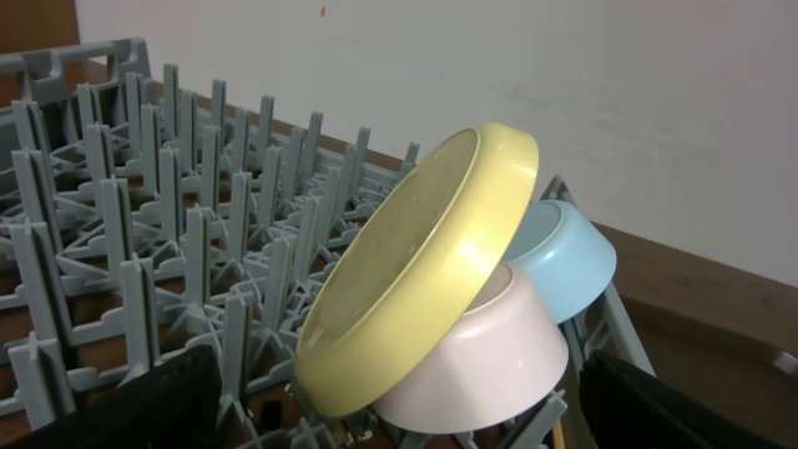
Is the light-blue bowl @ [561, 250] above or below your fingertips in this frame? above
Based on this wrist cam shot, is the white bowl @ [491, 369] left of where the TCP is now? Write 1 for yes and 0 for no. 0
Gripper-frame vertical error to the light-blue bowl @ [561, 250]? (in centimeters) 6.1 down
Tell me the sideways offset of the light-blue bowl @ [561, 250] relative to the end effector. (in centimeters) 10.7 to the right
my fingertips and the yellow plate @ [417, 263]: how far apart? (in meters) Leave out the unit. 0.057
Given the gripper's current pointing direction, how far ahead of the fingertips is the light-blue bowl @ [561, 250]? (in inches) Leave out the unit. 6.5
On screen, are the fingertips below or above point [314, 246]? below
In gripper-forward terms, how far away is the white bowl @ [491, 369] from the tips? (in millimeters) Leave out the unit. 68
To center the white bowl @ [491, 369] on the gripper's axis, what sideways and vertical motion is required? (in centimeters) 4.2 to the right; 7.0 down
